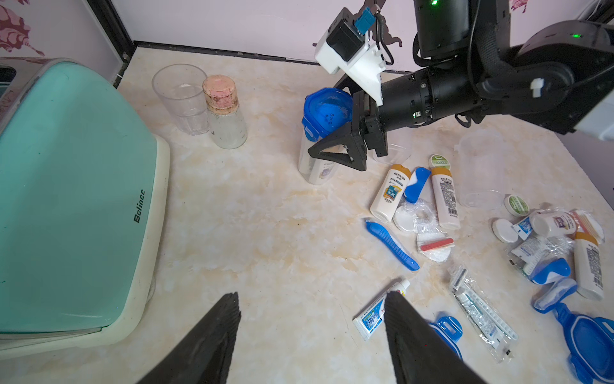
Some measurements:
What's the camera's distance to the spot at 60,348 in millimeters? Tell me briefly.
231 mm.
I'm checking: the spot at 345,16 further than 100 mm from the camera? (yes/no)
Yes.
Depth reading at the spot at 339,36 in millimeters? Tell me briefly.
It's roughly 203 mm from the lens.
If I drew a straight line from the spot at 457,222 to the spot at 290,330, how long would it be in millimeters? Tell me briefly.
Roughly 331 mm in a straight line.
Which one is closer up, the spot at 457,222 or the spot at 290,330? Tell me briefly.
That would be the spot at 290,330.
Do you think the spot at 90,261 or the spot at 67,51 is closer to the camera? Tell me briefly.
It's the spot at 90,261.
